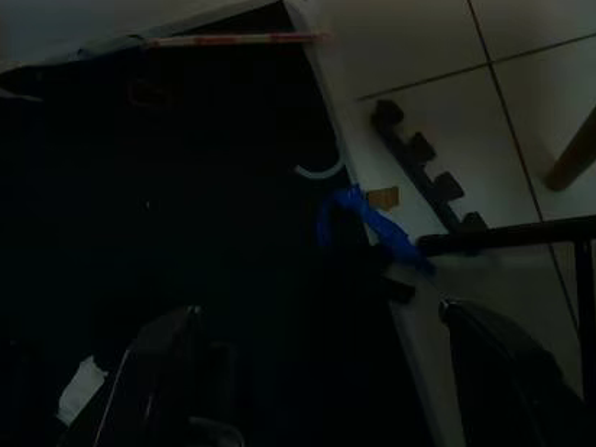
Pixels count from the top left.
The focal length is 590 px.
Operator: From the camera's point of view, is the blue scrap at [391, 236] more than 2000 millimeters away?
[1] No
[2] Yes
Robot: [1] No
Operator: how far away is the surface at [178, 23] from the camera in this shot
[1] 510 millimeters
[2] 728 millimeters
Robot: [2] 728 millimeters
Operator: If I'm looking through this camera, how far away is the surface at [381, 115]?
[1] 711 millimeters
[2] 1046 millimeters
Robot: [1] 711 millimeters
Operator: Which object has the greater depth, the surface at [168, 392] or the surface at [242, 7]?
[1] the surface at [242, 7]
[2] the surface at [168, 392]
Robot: [1] the surface at [242, 7]
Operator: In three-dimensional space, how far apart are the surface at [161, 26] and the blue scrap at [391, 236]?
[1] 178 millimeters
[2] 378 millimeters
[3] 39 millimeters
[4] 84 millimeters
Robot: [2] 378 millimeters
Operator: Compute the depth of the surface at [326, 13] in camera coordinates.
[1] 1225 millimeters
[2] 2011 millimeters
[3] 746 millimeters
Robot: [3] 746 millimeters
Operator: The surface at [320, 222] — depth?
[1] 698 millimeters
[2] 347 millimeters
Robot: [1] 698 millimeters
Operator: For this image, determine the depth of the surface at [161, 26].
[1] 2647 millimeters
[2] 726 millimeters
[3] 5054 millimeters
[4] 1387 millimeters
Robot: [2] 726 millimeters
